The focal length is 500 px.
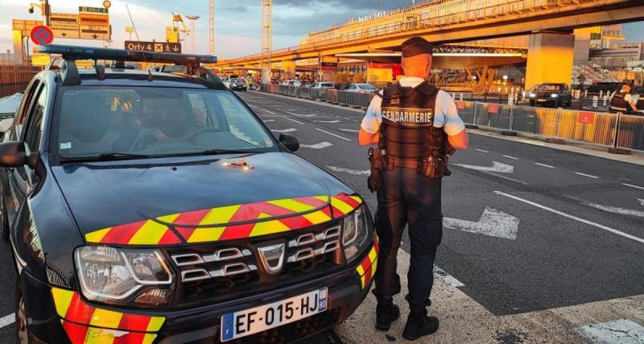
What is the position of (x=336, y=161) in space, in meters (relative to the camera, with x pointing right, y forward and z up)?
(0.30, 10.71, 0.22)

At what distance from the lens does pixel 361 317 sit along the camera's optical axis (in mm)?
3555

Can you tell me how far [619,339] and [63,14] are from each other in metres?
52.2

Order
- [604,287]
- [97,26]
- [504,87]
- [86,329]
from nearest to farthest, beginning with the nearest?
[86,329]
[604,287]
[97,26]
[504,87]

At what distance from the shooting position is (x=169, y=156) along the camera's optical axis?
333 cm

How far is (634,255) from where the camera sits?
17.2 ft

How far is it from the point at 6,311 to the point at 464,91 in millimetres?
78174

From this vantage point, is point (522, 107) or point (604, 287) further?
point (522, 107)

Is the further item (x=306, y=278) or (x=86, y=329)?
(x=306, y=278)

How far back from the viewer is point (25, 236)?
2.49 meters

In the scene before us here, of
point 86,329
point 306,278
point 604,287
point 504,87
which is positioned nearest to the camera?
point 86,329

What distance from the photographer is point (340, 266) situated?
2.68 m

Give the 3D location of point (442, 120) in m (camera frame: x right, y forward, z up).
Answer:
(0.75, 3.12, 0.32)

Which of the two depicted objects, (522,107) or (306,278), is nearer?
(306,278)

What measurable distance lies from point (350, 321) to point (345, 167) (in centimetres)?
654

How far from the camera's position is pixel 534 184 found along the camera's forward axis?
905 cm

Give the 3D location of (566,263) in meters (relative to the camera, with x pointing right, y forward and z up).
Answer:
(2.39, 4.93, -0.89)

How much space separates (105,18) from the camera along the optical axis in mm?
43344

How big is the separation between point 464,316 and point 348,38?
70084 millimetres

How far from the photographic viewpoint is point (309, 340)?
3180 millimetres

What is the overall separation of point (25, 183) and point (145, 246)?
1.59 metres

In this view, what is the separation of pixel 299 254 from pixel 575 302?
267cm

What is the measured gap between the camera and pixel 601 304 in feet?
13.0
